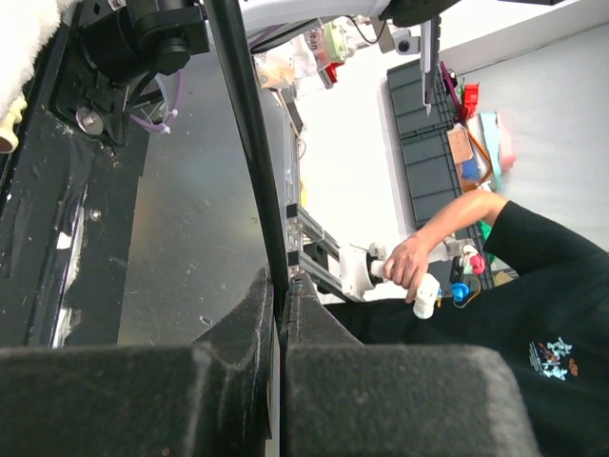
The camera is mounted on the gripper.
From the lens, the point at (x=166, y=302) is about 432 mm away.
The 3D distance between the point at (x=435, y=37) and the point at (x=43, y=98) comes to 536 mm.
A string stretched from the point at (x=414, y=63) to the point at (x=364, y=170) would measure 854 mm.
